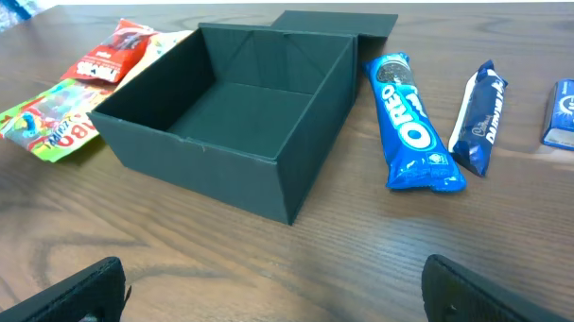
the box at (x=221, y=123) ahead of fingertips along the approach axis ... 28 centimeters.
the blue Oreo packet at (x=424, y=168) ahead of fingertips along the approach axis ... 15 centimeters.
the Cadbury packet at (x=476, y=127) ahead of fingertips along the approach axis ... 18 centimeters.
L/R offset from the jaws to the Cadbury packet at (x=476, y=127) ... 18 centimeters right.
